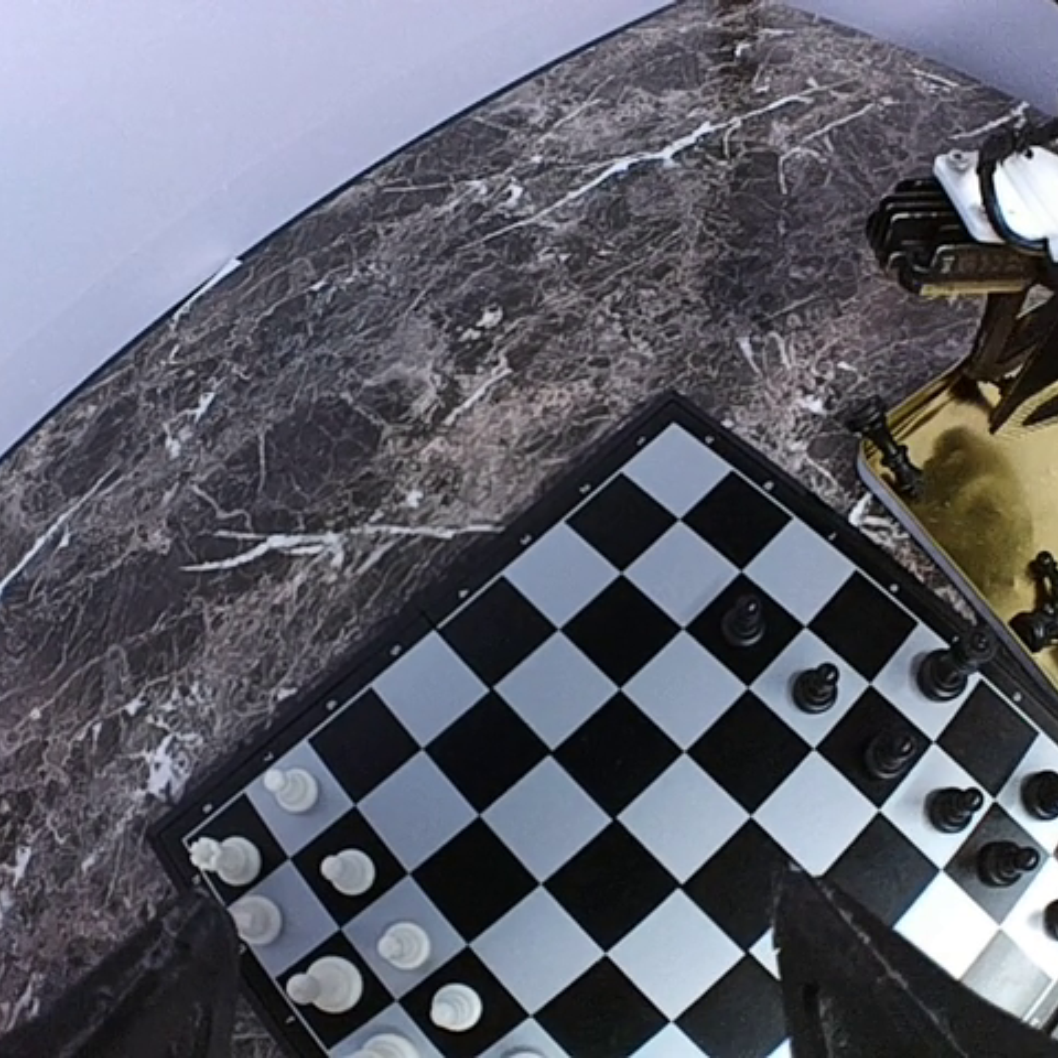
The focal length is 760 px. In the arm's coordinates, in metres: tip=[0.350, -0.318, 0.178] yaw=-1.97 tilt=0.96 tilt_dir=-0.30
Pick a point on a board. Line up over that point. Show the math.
Board: pixel (580, 783)
Spot straight below the gripper: (576, 934)
Offset right in the image: about 0.003 m
Offset up in the image: about 0.051 m
Image right, in the arm's axes = (cos(yaw), sin(yaw)) = (cos(-1.97), sin(-1.97)) = (-0.389, -0.921)
Image up, in the arm's axes = (-sin(yaw), cos(yaw)) = (0.921, -0.389)
Move = offset right * image right + offset up * image up = 0.003 * (-0.389, -0.921) + 0.051 * (0.921, -0.389) = (0.046, -0.023) m
New position = tip + move = (0.350, -0.318) + (0.046, -0.023) = (0.396, -0.341) m
Distance to move = sqrt(0.046^2 + (-0.023)^2) = 0.051 m
Already lined up (within 0.02 m)? 0.051 >= 0.02, so no
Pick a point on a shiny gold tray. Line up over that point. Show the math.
Shiny gold tray: pixel (997, 505)
Spot straight below the gripper: (576, 934)
Offset right in the image: about 0.192 m
Offset up in the image: about 0.147 m
Image right, in the arm's axes = (cos(yaw), sin(yaw)) = (cos(-1.97), sin(-1.97)) = (-0.389, -0.921)
Image up, in the arm's axes = (-sin(yaw), cos(yaw)) = (0.921, -0.389)
Move = offset right * image right + offset up * image up = 0.192 * (-0.389, -0.921) + 0.147 * (0.921, -0.389) = (0.061, -0.234) m
New position = tip + move = (0.350, -0.318) + (0.061, -0.234) = (0.411, -0.552) m
Distance to move = sqrt(0.061^2 + (-0.234)^2) = 0.242 m
Already lined up (within 0.02 m)? 0.242 >= 0.02, so no
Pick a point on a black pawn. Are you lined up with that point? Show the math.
Black pawn: pixel (1050, 792)
Spot straight below the gripper: (576, 934)
Offset right in the image: about 0.164 m
Offset up in the image: about 0.023 m
Image right, in the arm's axes = (cos(yaw), sin(yaw)) = (cos(-1.97), sin(-1.97)) = (-0.389, -0.921)
Image up, in the arm's axes = (-sin(yaw), cos(yaw)) = (0.921, -0.389)
Move = offset right * image right + offset up * image up = 0.164 * (-0.389, -0.921) + 0.023 * (0.921, -0.389) = (-0.043, -0.160) m
New position = tip + move = (0.350, -0.318) + (-0.043, -0.160) = (0.307, -0.478) m
Distance to move = sqrt((-0.043)^2 + (-0.160)^2) = 0.166 m
Lined up (within 0.02 m)? 0.166 >= 0.02, so no
